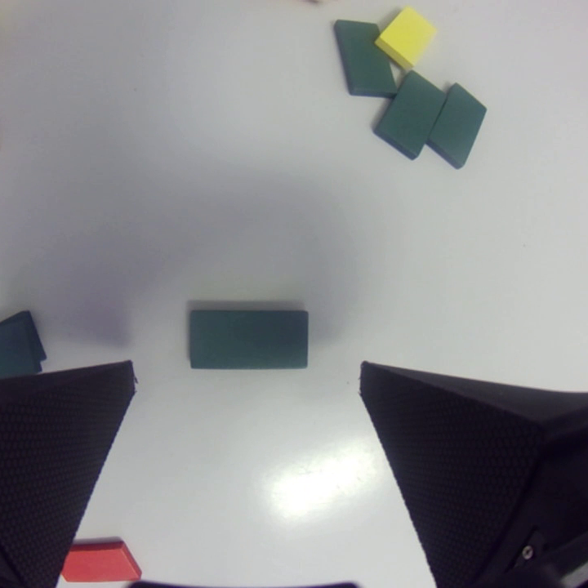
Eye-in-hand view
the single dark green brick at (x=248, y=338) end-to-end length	4 cm
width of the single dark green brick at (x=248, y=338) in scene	2 cm
